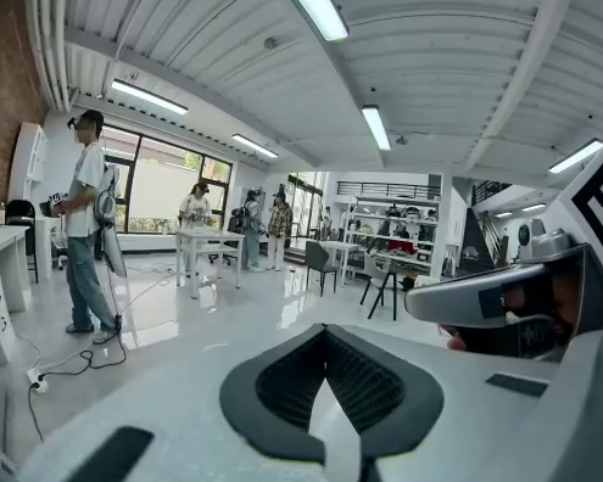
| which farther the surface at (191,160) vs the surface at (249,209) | surface at (191,160) |
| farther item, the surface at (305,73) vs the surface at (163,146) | surface at (163,146) |
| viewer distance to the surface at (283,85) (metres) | 2.0 |
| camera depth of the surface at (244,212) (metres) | 3.5 |
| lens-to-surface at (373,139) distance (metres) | 3.1 |
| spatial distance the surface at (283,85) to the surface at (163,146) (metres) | 3.4 |
